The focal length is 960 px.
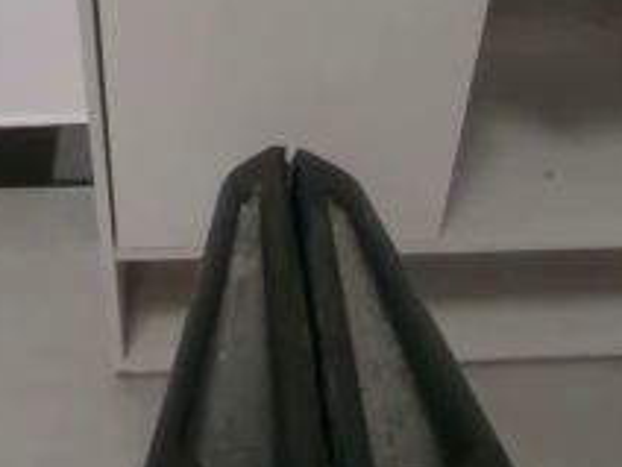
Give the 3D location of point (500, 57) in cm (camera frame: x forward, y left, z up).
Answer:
(102.6, -19.2, 18.3)

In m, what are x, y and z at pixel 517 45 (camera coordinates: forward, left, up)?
(1.036, -0.212, 0.197)

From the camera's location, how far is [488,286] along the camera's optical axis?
0.953 m

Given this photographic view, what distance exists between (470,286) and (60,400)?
1.315 feet

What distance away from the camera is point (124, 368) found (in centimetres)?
84.2

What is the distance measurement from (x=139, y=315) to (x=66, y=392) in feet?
0.316

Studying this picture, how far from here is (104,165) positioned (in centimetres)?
67.3

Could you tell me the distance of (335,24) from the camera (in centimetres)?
63.7

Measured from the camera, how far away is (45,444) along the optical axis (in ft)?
2.605

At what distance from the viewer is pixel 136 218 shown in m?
0.715

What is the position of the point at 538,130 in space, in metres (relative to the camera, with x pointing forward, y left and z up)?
(0.928, -0.208, 0.096)

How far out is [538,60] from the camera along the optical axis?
1.028 meters

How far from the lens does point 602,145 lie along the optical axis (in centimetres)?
91.8

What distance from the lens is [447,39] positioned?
2.167 ft
